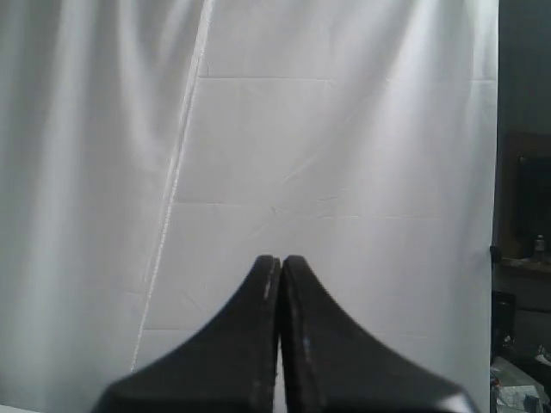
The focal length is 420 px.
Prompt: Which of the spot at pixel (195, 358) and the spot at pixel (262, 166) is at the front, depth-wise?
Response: spot at pixel (195, 358)

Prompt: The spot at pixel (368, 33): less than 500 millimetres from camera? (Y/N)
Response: N

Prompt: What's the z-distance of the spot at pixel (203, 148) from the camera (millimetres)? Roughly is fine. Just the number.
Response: 836

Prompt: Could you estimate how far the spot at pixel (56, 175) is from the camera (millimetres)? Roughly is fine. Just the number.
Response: 850

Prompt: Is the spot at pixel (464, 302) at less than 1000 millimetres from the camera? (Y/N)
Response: Y

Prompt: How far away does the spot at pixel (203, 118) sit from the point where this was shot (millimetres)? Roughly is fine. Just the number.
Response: 840

